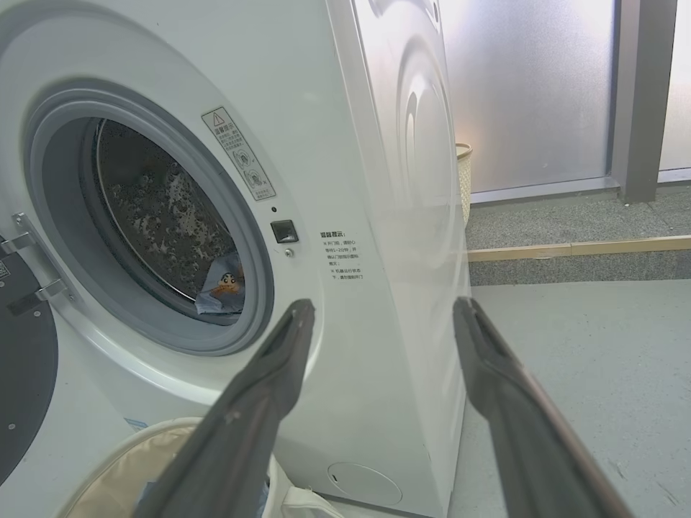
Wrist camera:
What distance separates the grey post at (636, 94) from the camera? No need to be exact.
~76 cm
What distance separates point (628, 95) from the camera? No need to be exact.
~79 cm
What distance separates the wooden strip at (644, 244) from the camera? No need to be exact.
~71 cm
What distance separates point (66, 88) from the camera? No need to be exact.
~34 cm
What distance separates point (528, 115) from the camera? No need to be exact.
~98 cm
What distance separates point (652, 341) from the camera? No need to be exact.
~61 cm
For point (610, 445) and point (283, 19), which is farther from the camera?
point (610, 445)
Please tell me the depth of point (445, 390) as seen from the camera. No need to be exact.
~47 cm
